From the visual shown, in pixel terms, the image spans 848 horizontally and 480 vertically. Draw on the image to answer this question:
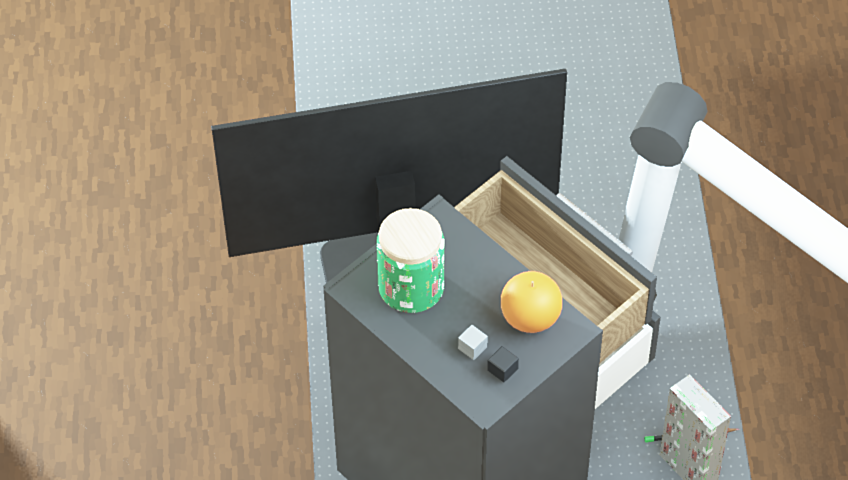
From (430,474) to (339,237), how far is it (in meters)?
0.502

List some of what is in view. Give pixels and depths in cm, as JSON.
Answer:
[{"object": "jar", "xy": [410, 260], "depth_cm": 293.3}, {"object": "cube", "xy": [472, 342], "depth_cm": 297.5}]

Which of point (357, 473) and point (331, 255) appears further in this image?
point (331, 255)

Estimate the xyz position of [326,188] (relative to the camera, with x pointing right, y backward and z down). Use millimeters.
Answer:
(-144, -3418, -76)

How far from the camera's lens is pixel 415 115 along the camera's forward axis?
10.886 feet

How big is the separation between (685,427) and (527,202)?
0.424m

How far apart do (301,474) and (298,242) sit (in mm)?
953

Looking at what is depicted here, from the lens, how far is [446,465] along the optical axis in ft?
10.180

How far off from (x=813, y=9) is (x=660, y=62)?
47.75 inches

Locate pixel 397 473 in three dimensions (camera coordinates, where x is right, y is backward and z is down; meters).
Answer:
(-0.037, -3.265, 0.329)

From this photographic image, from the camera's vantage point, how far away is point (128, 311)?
4573 millimetres

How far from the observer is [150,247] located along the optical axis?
4661 millimetres

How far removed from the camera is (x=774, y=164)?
15.648ft

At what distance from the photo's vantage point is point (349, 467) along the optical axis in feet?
11.168

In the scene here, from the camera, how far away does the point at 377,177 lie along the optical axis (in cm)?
341.5

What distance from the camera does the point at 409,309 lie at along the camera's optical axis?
9.909ft

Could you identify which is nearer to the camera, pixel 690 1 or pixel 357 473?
pixel 357 473

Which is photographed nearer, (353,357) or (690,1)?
(353,357)
